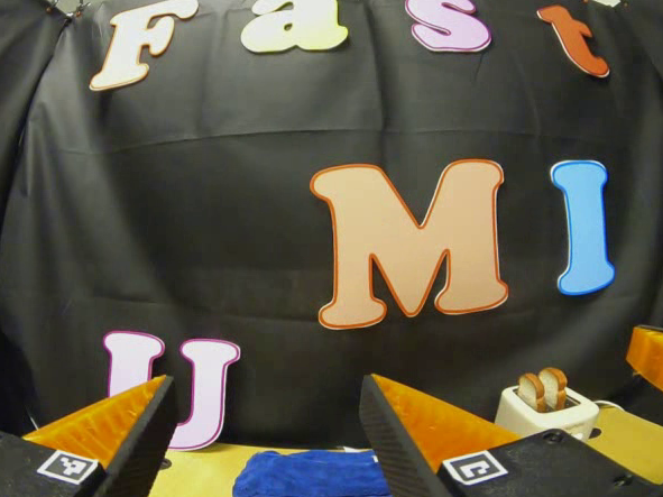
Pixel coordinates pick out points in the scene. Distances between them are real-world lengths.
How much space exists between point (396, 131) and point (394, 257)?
0.268 m

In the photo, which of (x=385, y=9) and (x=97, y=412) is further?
(x=385, y=9)

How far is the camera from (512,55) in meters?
0.661

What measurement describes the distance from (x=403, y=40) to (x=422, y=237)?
51.6cm

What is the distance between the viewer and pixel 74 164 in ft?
2.088

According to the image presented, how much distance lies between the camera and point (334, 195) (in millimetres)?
584

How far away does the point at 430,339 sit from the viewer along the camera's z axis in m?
0.593

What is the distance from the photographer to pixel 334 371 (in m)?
0.592

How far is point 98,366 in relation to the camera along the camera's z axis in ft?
1.908

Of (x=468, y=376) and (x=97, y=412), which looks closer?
(x=97, y=412)

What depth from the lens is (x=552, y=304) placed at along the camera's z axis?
0.601 meters

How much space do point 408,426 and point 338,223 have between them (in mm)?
492

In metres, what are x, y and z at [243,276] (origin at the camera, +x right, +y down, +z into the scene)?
(-0.149, 0.056, 0.602)

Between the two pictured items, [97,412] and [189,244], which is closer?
[97,412]

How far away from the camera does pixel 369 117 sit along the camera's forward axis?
64.1 cm

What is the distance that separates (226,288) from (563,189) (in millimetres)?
688

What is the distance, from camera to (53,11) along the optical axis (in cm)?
67.5

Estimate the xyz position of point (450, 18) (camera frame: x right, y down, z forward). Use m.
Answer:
(0.333, -0.638, 0.696)

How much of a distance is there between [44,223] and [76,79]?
1.539 ft

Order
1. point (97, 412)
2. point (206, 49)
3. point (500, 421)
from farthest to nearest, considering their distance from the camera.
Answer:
point (206, 49), point (500, 421), point (97, 412)

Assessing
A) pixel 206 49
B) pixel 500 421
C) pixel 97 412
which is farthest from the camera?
pixel 206 49

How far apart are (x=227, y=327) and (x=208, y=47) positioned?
71.8 centimetres

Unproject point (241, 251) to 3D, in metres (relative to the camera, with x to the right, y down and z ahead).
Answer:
(-0.155, 0.008, 0.607)
